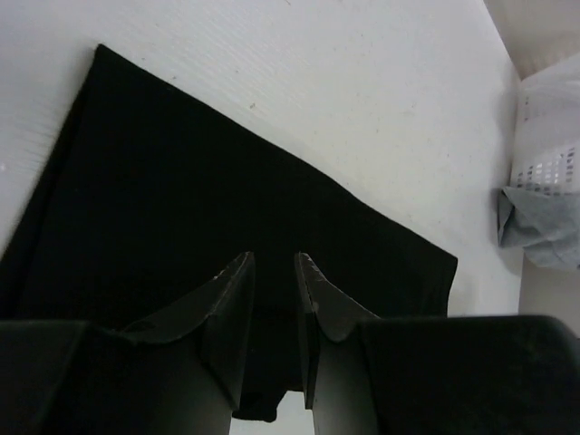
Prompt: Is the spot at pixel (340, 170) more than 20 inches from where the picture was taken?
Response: no

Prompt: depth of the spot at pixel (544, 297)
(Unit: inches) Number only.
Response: 27.7

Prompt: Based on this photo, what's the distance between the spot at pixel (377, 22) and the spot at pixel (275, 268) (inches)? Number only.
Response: 10.0

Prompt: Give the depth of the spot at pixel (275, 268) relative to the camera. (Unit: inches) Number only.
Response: 9.4

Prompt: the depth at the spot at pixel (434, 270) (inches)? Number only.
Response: 15.8

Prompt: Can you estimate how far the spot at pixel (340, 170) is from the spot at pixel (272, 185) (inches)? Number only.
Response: 3.3

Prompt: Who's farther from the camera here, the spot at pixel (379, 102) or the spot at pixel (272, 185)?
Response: spot at pixel (379, 102)

